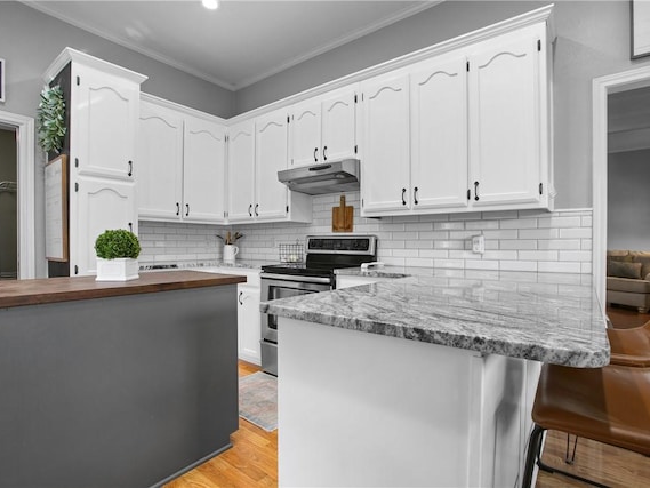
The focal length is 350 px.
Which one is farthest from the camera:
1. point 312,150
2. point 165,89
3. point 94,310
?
point 165,89

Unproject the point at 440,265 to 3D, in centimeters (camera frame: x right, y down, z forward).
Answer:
(93, 17, 276)

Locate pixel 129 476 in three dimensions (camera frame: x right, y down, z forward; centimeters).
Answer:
(-86, 102, 157)

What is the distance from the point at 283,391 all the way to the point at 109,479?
43.6 inches

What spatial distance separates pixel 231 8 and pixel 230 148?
1.38 metres

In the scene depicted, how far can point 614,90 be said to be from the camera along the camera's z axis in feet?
7.23

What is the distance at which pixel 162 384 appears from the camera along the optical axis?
1692 millimetres

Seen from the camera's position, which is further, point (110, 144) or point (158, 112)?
point (158, 112)

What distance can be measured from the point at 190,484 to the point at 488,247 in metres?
2.34

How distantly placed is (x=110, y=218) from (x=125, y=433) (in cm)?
189

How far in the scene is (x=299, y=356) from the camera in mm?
960

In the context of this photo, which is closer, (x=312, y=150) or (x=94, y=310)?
(x=94, y=310)

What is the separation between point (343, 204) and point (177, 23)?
7.32ft

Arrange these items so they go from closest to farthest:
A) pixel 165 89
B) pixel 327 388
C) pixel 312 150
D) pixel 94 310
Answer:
pixel 327 388 < pixel 94 310 < pixel 312 150 < pixel 165 89

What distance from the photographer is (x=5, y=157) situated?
15.3ft

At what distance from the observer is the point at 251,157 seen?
3755mm

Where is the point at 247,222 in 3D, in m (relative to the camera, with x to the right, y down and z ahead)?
(-0.84, -0.24, 3.82)

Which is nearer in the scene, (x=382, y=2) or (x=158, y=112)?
(x=382, y=2)

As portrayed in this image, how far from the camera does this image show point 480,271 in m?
2.47

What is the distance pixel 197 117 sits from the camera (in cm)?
378

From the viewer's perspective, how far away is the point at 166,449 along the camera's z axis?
170 centimetres

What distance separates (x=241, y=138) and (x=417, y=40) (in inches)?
79.7

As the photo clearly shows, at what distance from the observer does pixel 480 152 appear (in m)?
2.26
